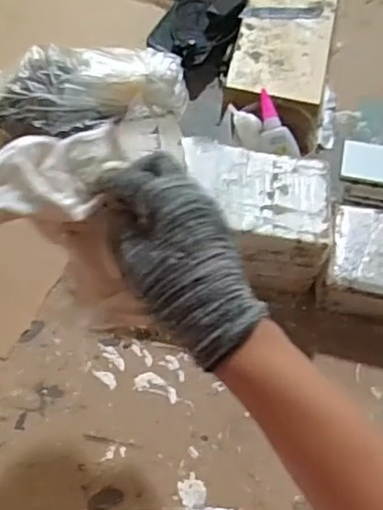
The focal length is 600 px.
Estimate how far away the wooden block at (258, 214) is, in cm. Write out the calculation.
Opposite edges: (255, 152), (256, 290)
Actual span ≈ 14.1 cm
Span in pixels = √((256 − 255)² + (290 − 152)²) = 138 px
Distance from the camera = focal length × actual span ÷ span in pixels = 600 × 14.1 ÷ 138 = 61.3 cm
